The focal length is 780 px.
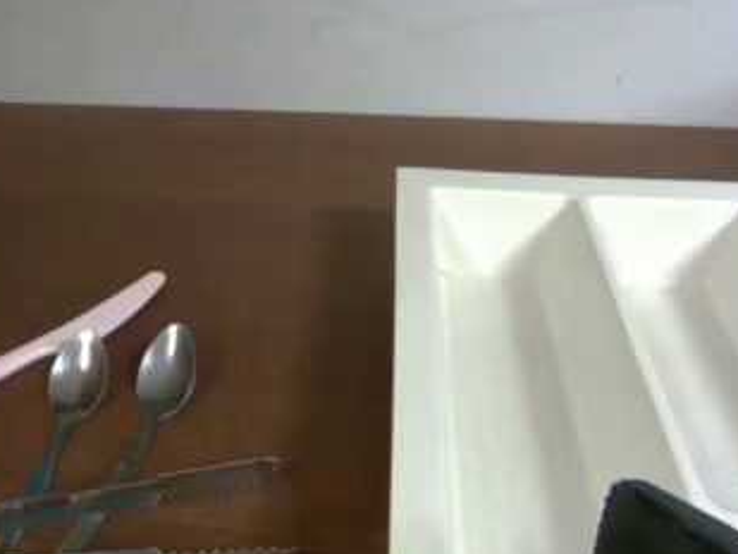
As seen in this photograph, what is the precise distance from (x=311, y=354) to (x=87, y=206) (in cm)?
20.3

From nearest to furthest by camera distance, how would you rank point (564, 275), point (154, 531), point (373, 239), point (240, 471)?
1. point (154, 531)
2. point (240, 471)
3. point (564, 275)
4. point (373, 239)

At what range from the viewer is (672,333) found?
0.414 m

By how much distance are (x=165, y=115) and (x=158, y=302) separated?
9.82 inches

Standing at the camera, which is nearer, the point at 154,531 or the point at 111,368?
the point at 154,531

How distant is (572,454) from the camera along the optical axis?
1.133 ft

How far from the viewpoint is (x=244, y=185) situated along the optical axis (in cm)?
51.4

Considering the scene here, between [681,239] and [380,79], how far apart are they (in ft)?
0.850

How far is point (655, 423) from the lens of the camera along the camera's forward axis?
0.293 meters

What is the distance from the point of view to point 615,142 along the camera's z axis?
587 mm

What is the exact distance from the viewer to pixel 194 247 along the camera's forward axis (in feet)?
1.477

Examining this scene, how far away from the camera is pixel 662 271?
0.443m

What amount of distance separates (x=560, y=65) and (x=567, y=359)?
11.15 inches

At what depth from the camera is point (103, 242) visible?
44.7 centimetres

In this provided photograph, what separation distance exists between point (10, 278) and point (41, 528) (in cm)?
17.9

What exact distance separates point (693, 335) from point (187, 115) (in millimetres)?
390

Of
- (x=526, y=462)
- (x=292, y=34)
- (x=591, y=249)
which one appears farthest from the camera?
(x=292, y=34)

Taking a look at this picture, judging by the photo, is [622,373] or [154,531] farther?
[622,373]

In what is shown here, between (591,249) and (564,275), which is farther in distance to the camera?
(564,275)

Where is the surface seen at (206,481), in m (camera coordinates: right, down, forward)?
(-0.066, 0.082, 0.309)

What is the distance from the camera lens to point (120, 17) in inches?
22.55

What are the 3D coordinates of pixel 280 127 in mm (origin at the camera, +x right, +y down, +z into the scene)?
(-69, -115, 591)

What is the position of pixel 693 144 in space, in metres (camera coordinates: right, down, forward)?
(0.224, -0.094, 0.587)
